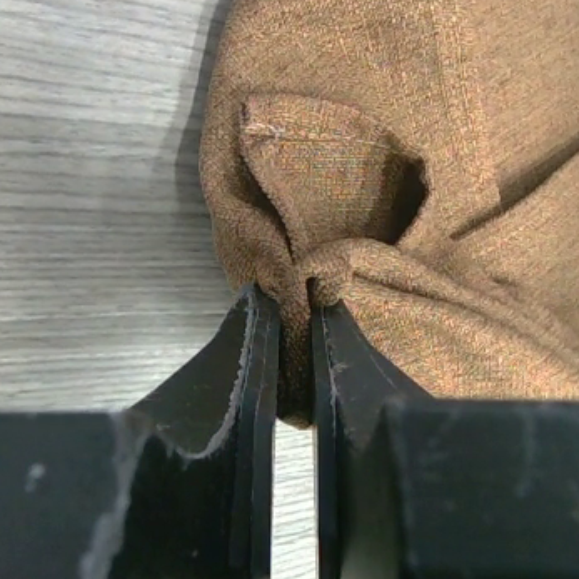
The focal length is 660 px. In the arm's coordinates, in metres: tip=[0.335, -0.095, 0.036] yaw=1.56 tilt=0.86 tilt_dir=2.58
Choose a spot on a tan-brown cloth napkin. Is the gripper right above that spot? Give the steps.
Tan-brown cloth napkin: at (511, 34)
Spot straight below the gripper: (247, 279)
Error right in the picture ≈ 0.088 m
Error up in the picture ≈ 0.065 m
Picture right, in the arm's axes = (cos(yaw), sin(yaw)) = (cos(1.56), sin(1.56)) = (0.011, 1.000)
Picture up, in the arm's axes = (-sin(yaw), cos(yaw)) = (-1.000, 0.011)
Move = error right * picture right + error up * picture up = 0.088 * (0.011, 1.000) + 0.065 * (-1.000, 0.011) = (-0.064, 0.089) m
Target = tip + move = (0.335, -0.095) + (-0.064, 0.089) = (0.271, -0.006) m
Length of the move = sqrt((-0.064)^2 + 0.089^2) = 0.110 m
Lined up (within 0.02 m)? 0.110 >= 0.02, so no
